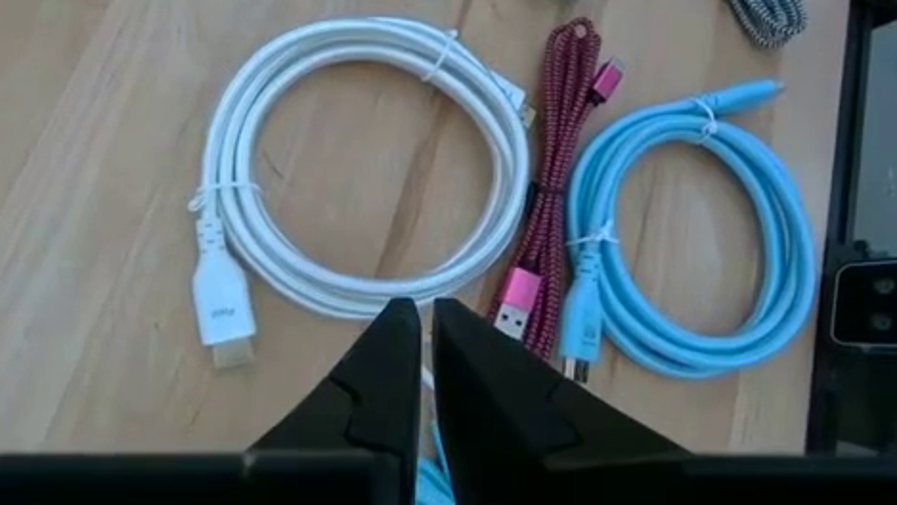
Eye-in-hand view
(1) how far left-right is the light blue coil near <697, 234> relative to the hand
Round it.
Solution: Right: 6 inches.
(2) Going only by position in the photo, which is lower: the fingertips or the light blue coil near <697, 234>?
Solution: The fingertips.
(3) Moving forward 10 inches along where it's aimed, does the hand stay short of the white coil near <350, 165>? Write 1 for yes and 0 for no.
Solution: 0
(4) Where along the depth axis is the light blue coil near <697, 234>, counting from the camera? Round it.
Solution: 12 inches.
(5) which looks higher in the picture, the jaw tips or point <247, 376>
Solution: The jaw tips.
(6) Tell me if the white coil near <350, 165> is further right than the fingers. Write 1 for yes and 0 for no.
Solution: 0
